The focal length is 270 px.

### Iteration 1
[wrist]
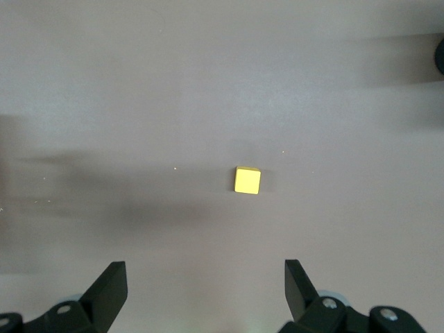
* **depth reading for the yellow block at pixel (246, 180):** 57 centimetres

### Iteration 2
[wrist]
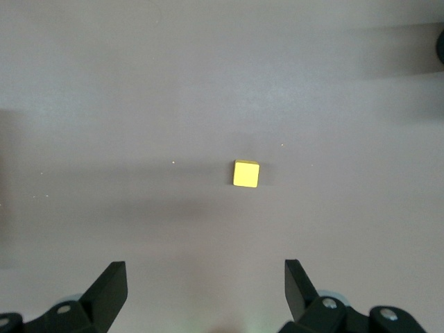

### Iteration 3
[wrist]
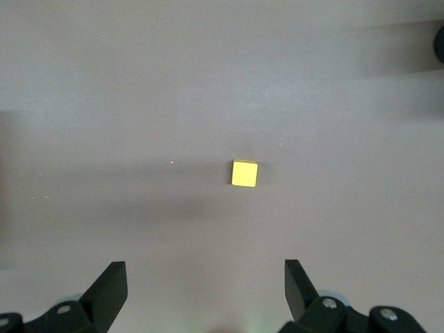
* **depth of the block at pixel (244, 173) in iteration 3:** 56 centimetres
